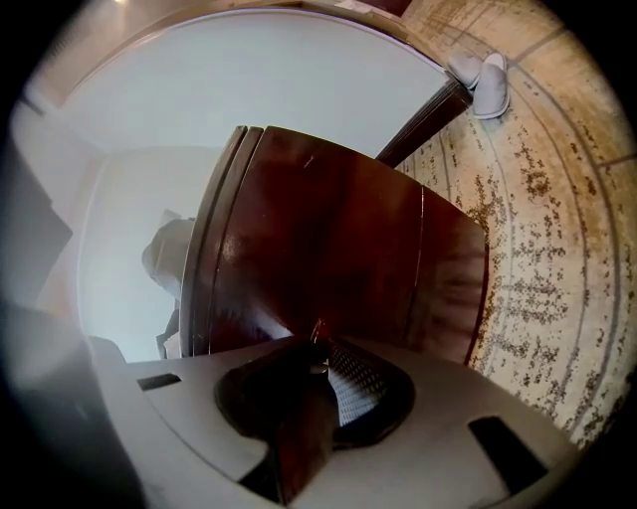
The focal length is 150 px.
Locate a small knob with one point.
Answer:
[318,327]

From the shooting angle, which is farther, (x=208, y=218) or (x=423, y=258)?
(x=423, y=258)

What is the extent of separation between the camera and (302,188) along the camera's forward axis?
0.11m

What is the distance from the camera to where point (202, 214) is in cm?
9.3

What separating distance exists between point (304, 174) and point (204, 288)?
0.11 m

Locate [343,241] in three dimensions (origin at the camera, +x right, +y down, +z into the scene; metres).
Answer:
(0.018, -0.013, 0.111)

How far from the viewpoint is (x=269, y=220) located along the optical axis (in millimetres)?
102

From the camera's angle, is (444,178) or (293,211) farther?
(444,178)

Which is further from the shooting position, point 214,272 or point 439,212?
point 439,212

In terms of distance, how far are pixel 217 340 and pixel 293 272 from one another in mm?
79

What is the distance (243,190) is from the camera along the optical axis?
3.86 inches

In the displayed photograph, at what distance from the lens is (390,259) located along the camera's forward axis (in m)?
0.12

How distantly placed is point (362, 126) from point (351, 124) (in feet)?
0.14

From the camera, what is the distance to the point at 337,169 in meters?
0.11

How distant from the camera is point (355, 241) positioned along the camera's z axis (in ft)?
0.37

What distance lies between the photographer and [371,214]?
0.382 feet

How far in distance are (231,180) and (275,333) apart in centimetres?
12.4

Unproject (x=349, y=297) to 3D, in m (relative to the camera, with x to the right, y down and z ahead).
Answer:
(0.023, 0.030, 0.113)
